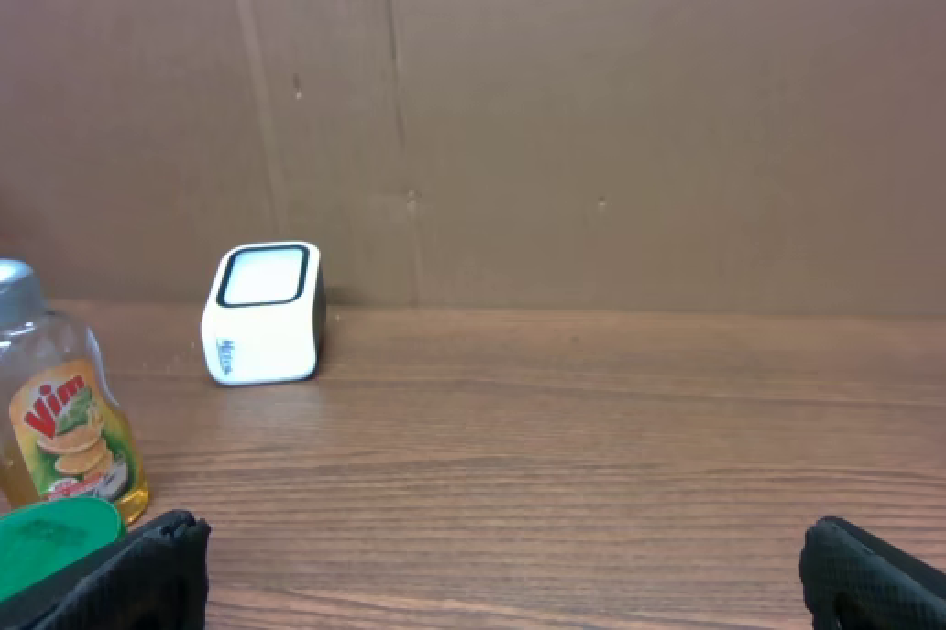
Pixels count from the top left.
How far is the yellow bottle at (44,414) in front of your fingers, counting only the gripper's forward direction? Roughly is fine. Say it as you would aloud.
Seven inches.

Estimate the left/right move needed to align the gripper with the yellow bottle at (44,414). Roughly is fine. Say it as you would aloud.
Ten inches left.

